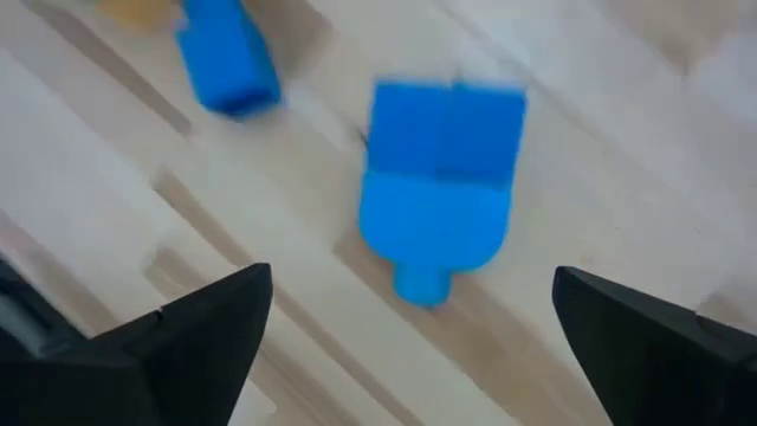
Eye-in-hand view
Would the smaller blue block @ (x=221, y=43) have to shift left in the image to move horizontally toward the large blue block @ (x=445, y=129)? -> No.
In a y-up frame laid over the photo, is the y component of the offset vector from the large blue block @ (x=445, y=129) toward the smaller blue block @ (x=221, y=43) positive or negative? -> Positive.
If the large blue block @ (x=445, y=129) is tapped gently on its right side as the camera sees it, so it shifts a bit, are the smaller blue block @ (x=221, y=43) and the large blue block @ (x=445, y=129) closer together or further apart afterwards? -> Closer together.
